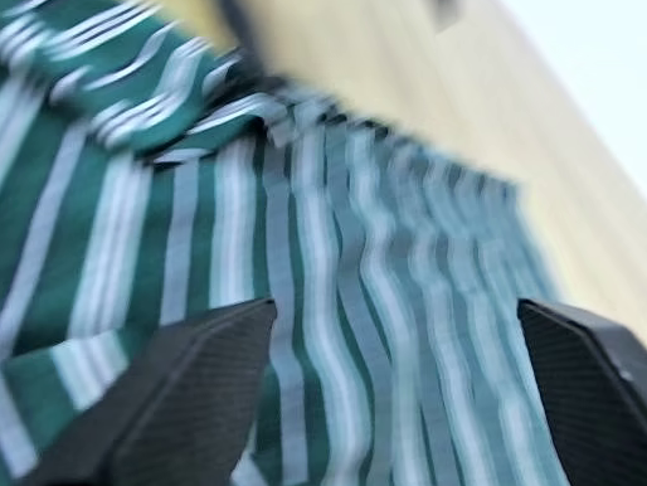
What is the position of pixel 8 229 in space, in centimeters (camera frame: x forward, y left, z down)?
(15.0, 11.3, -0.4)

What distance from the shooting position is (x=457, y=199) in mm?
308

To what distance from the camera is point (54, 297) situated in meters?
0.144

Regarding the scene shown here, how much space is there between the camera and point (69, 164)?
17.4 centimetres

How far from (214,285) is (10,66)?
12.6 cm

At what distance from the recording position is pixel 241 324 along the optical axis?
0.081 meters

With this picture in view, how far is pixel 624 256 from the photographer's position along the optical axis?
406 millimetres

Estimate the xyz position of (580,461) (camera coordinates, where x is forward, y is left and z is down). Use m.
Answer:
(0.063, -0.047, 0.040)

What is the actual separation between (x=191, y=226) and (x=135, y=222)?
0.022m

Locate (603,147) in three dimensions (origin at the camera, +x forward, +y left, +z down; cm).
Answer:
(50.8, -38.5, -13.2)

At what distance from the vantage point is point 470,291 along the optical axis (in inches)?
9.86

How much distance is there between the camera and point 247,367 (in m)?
0.086

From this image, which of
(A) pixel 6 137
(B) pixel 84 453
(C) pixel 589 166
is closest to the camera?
(B) pixel 84 453

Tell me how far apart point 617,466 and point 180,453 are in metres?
0.071

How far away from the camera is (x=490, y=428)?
0.196 metres

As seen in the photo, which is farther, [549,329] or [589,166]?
[589,166]

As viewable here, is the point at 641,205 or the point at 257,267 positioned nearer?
the point at 257,267

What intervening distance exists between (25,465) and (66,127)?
13.3cm

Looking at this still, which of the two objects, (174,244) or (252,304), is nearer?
(252,304)

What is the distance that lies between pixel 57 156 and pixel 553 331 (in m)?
0.193

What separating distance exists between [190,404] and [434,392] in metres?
0.164

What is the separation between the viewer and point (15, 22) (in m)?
0.187

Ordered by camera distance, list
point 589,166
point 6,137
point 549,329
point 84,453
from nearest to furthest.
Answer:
point 84,453
point 549,329
point 6,137
point 589,166
